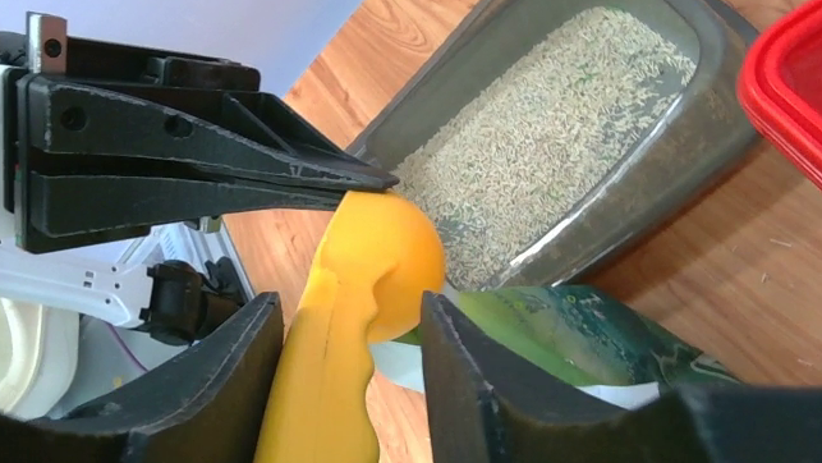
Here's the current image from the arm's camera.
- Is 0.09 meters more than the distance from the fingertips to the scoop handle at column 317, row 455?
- Yes.
